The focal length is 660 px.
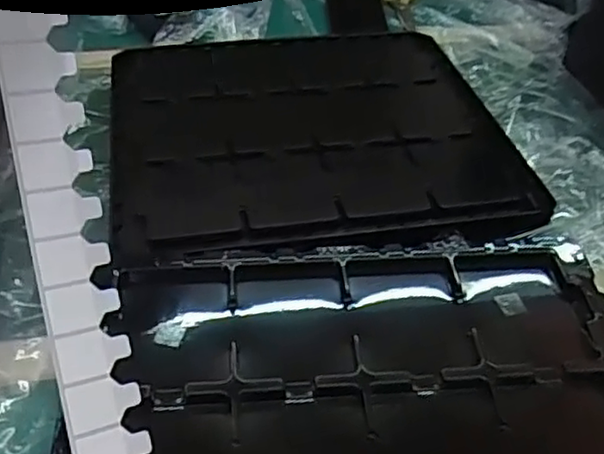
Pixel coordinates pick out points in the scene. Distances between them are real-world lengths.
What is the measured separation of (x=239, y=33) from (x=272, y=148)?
268 millimetres

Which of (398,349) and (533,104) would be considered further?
(533,104)

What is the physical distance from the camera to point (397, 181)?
23.03 inches

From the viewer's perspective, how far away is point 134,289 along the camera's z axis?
46.2 centimetres

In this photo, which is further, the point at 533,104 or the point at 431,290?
the point at 533,104

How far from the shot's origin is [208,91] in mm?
694

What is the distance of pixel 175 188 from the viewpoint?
57.1 centimetres

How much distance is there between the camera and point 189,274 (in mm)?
479

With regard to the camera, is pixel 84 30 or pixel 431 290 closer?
pixel 431 290

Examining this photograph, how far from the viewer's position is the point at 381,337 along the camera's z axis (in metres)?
0.453

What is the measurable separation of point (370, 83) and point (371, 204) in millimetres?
210

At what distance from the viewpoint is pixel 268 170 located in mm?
595

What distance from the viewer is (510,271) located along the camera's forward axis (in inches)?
19.83

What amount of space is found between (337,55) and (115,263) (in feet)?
1.330

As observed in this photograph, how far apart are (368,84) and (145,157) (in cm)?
26.3

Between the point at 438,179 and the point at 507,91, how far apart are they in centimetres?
23.2

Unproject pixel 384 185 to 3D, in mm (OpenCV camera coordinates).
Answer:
(73, -37, 582)

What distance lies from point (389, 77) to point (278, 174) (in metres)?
0.220

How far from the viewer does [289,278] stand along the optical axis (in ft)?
1.591

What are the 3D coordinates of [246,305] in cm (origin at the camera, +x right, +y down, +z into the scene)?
(-3.9, 5.6, 46.8)

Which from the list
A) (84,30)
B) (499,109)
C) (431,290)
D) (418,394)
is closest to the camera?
(418,394)

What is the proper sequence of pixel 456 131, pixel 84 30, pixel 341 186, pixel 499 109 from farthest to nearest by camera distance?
pixel 84 30 → pixel 499 109 → pixel 456 131 → pixel 341 186

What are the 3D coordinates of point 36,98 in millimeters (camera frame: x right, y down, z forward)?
(-110, -53, 274)
